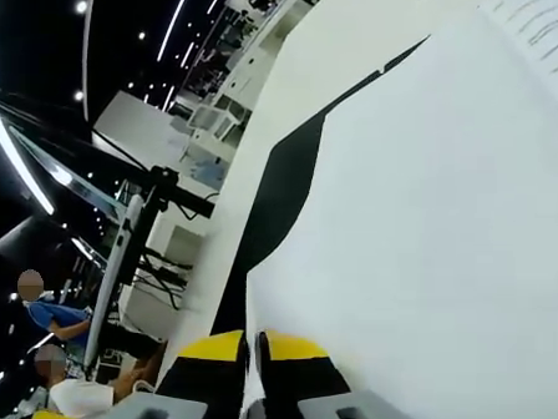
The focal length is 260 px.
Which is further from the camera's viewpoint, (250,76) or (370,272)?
(250,76)

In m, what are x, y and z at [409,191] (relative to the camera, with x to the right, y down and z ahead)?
(0.066, -0.009, 0.122)

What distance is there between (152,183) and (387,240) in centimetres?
46.2

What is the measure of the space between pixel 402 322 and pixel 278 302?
0.321 feet

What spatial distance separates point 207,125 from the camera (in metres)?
3.08

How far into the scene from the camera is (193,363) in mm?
75

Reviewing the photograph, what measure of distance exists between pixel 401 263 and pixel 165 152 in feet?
13.98

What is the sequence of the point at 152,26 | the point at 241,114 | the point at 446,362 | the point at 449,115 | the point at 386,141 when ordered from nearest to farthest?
the point at 446,362
the point at 449,115
the point at 386,141
the point at 241,114
the point at 152,26

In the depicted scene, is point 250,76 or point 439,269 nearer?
point 439,269

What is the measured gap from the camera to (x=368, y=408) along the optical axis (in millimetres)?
54

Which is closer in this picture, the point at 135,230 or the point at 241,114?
the point at 135,230

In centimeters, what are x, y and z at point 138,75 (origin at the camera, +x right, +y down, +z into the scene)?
(-266.4, -269.3, 416.8)

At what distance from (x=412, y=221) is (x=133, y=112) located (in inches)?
191.01

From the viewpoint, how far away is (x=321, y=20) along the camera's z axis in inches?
19.01

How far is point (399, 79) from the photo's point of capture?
16.4cm

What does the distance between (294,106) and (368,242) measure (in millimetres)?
275

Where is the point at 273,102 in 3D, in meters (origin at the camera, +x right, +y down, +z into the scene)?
(-0.007, -0.201, 0.471)

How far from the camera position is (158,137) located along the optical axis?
152.01 inches

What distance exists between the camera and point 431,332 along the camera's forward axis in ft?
0.26

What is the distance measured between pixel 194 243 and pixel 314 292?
1845 millimetres

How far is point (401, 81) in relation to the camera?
16.0 cm

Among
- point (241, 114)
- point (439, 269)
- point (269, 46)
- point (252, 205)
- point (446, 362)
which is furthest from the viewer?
point (241, 114)

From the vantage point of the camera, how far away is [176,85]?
15.176 feet
